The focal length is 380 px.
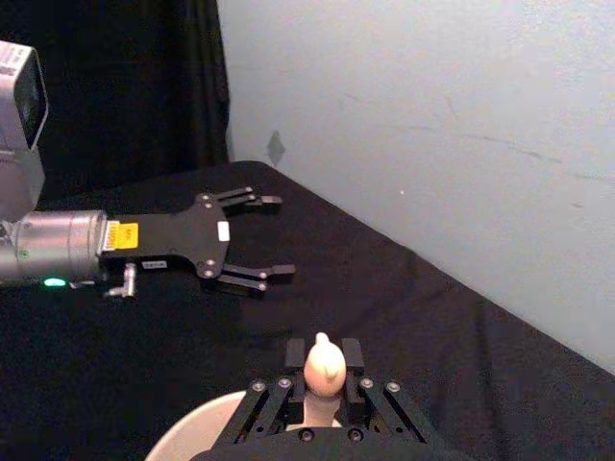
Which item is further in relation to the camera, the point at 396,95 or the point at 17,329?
the point at 396,95

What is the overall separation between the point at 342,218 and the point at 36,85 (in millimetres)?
460

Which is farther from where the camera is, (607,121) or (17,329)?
(17,329)

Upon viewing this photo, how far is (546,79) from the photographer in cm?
33.4

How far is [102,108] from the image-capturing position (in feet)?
2.579

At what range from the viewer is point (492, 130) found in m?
0.388

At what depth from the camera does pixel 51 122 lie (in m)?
0.745

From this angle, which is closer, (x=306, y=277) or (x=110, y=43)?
(x=306, y=277)

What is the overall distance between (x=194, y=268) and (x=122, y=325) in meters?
0.166

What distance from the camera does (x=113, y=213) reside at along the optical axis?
0.616 meters

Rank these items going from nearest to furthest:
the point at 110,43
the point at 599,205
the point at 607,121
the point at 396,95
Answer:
the point at 607,121, the point at 599,205, the point at 396,95, the point at 110,43

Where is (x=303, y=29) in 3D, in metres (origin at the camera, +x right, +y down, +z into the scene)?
(-0.003, -0.315, 0.587)

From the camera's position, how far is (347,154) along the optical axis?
1.939 feet

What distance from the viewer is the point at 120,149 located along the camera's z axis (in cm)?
84.1

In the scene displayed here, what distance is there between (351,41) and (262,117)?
298 mm

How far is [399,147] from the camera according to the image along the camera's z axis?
499 millimetres

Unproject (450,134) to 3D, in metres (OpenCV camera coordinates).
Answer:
(0.166, -0.110, 0.431)

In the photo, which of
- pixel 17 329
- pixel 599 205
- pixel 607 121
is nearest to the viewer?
pixel 607 121

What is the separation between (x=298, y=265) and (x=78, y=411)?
10.97 inches

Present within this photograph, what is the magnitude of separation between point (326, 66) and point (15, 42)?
0.562m

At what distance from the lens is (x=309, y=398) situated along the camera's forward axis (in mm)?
144

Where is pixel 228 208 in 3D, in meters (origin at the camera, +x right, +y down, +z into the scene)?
(-0.069, -0.020, 0.342)

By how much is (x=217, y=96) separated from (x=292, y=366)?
2.706 feet
